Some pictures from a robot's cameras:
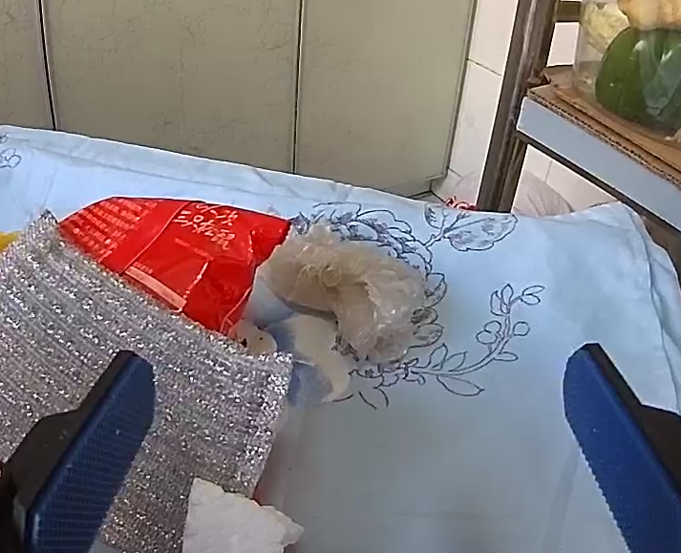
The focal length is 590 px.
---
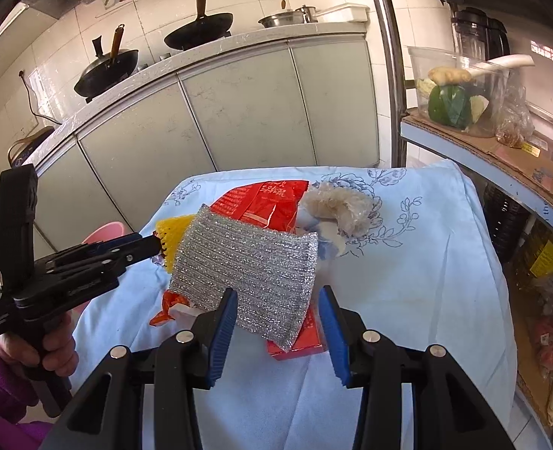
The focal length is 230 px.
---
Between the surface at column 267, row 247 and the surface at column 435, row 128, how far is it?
40.2 centimetres
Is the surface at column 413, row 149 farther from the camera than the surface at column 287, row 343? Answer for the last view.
yes
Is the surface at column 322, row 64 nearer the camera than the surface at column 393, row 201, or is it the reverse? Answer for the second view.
the surface at column 393, row 201
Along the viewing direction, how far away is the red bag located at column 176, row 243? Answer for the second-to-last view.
21.3 centimetres
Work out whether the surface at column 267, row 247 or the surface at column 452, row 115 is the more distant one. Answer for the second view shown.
the surface at column 452, row 115
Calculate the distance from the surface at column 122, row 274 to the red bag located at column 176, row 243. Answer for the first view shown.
2.4 centimetres
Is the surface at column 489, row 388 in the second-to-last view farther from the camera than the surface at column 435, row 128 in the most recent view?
no
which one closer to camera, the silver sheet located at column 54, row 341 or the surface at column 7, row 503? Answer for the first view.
the surface at column 7, row 503
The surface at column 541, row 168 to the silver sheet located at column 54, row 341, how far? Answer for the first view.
98.8 centimetres
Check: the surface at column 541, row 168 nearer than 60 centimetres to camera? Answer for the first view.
no
